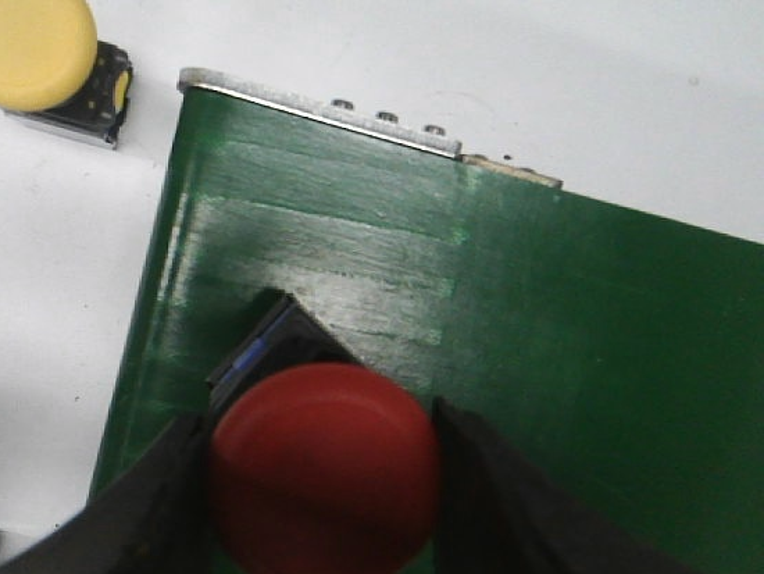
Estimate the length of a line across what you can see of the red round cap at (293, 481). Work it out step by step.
Physical size ≈ 3.8 cm
Endpoints: (210, 481), (438, 481)
Apparent size = 438 − 210 = 228 px
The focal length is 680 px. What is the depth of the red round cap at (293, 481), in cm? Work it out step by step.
Distance = focal length × physical size / apparent size = 680 × 3.8 / 228 = 11.3 cm
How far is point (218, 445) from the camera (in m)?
0.114
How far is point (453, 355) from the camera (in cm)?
20.0
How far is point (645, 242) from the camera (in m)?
0.205
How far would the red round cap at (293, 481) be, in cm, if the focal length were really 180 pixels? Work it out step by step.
Distance = focal length × physical size / apparent size = 180 × 3.8 / 228 = 3.0 cm
